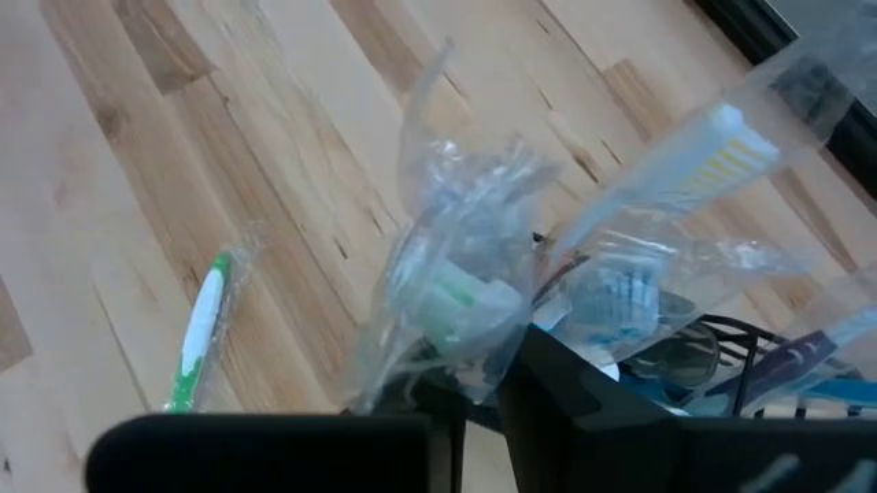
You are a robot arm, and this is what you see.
<question>L/R offset to the wrapped toothbrush near [459, 296] from the tips in mm? Leave out the unit. Count right as positive.</question>
<answer>-7</answer>
<question>Say whether I should move up or down, in my camera's view, to point at the wrapped toothbrush near [459, 296].</question>
<answer>up</answer>
